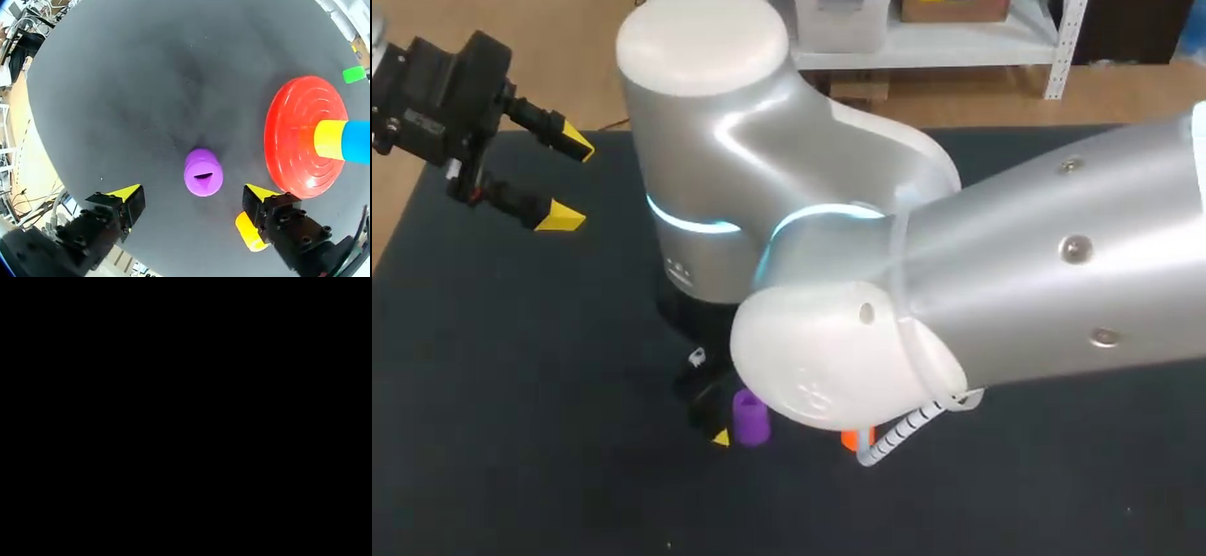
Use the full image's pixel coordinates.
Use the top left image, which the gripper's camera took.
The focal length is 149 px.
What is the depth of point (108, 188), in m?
0.16
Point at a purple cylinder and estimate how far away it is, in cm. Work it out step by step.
Location: (203, 171)
Edge pixels: (184, 172), (222, 172)
Size in the image = 222 - 184 = 38 px
Physical size ≈ 2.9 cm
Distance = focal length * physical size / size in the image = 149 * 2.9 / 38 = 11.4 cm
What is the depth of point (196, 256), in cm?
16.8
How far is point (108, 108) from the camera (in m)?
0.15
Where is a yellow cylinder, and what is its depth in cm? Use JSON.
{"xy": [249, 231], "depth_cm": 13.0}
